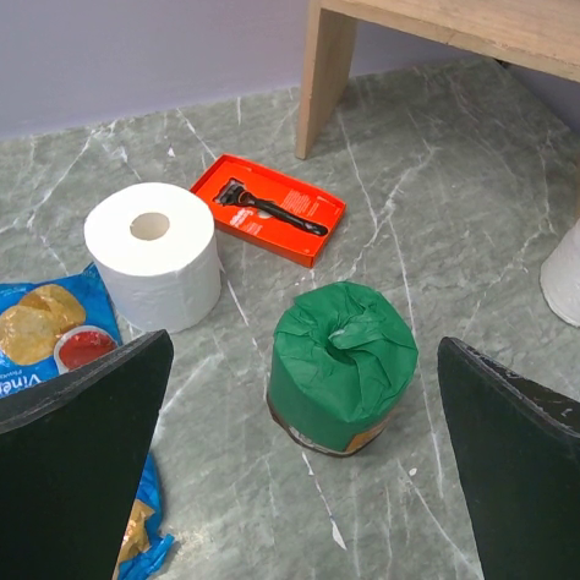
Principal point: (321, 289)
Q: Please provide the x, y, z coordinates, in meters, of the green canister in a frame centered at the closed fingertips of the gripper and aligned with the camera (x right, y down, z forward).
A: [0.021, 0.039, 0.207]
